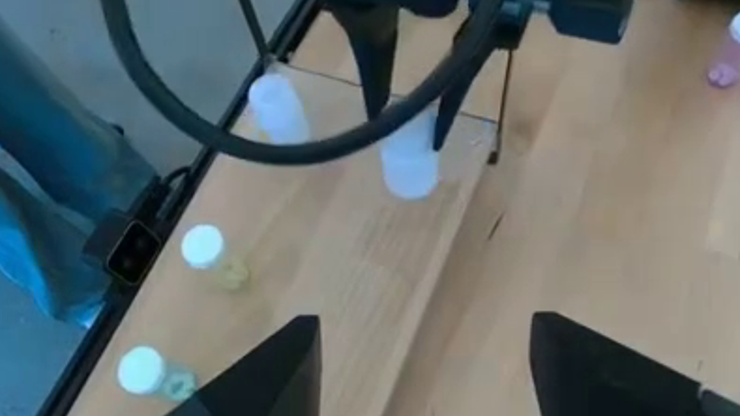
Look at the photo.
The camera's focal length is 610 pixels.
Which one is closer to the lens, the point at (544, 124) or the point at (519, 413), in this image?
the point at (519, 413)
If you stretched a string from the point at (527, 118) straight to the point at (720, 326), how long would it be? (in mm)
About 215 mm, straight-line.
Need depth of the point at (720, 326) from the camera. (in mm)
Somewhere near 414 mm.
